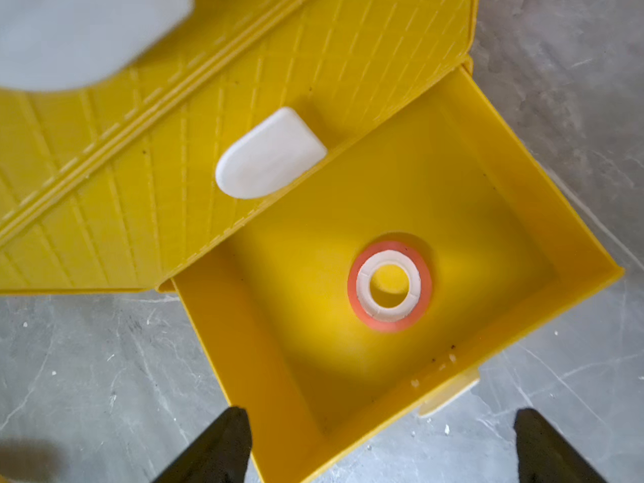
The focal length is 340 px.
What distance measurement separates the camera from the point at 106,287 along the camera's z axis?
15.8 cm

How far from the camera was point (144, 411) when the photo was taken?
269 millimetres

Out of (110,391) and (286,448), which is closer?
(286,448)

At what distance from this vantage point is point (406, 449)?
20.2cm

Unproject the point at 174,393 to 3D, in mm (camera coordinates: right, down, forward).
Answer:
(-101, 100, 263)

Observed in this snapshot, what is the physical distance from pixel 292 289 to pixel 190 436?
118 millimetres

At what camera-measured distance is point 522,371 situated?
184 mm

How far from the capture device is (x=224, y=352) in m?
0.197

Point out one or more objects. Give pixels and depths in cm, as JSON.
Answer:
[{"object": "drawer", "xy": [475, 221], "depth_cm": 20.1}]

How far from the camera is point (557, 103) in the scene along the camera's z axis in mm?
192

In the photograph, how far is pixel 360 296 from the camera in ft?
0.701

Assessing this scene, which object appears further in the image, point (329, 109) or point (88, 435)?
point (88, 435)

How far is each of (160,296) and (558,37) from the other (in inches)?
12.78

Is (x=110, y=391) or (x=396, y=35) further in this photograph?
(x=110, y=391)

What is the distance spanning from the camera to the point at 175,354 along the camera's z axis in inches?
10.49

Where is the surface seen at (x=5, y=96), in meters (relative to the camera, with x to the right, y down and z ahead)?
(-0.061, -0.027, 0.077)

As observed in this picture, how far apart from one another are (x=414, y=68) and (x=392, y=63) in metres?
0.014

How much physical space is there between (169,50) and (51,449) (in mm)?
326
